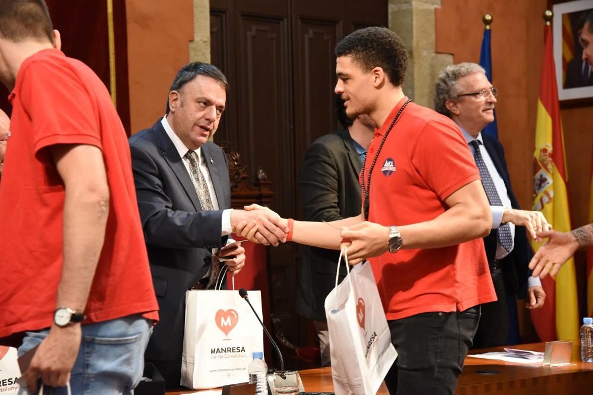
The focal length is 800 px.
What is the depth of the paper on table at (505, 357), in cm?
326.4
